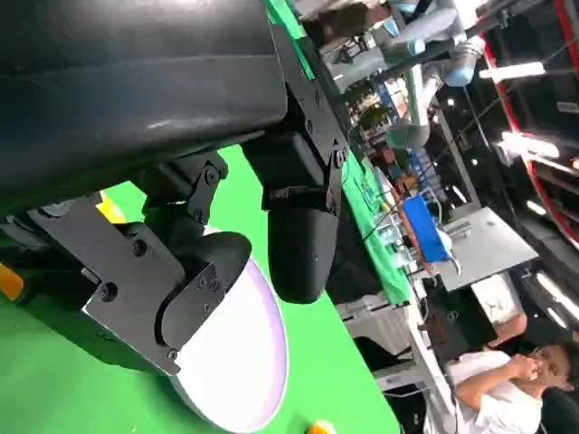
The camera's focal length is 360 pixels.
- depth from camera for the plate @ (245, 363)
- 0.36 m
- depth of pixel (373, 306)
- 1.11 m
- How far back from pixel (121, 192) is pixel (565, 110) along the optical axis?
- 4.03 m
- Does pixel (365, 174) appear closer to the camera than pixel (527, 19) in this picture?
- Yes
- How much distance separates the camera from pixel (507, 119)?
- 5.46 m
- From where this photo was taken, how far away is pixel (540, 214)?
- 5.61 m
